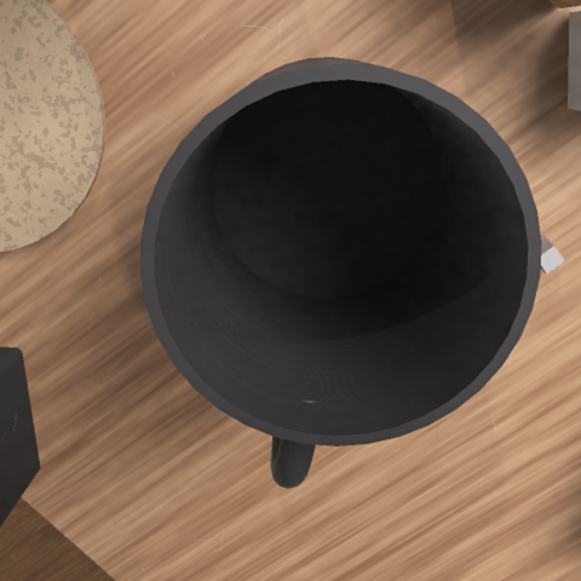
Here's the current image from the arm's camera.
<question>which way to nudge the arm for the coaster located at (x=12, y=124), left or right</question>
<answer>To grasp the coaster located at (x=12, y=124), the jaws have to slide left.</answer>
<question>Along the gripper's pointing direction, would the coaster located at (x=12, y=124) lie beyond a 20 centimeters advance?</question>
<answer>No</answer>
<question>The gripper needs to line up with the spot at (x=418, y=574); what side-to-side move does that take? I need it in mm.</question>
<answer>Measured left/right from the fingertips, the spot at (x=418, y=574) sits 42 millimeters to the right.</answer>
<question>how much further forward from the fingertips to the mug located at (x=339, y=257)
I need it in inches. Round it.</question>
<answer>In the pointing direction, the distance still to close between the jaws and the mug located at (x=339, y=257) is 5 inches.</answer>
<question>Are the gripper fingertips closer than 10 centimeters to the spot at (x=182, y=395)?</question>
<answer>No</answer>
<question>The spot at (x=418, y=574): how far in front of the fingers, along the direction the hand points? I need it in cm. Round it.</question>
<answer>Measured along the approach axis, the fingertips are short of the spot at (x=418, y=574) by 14 centimeters.</answer>
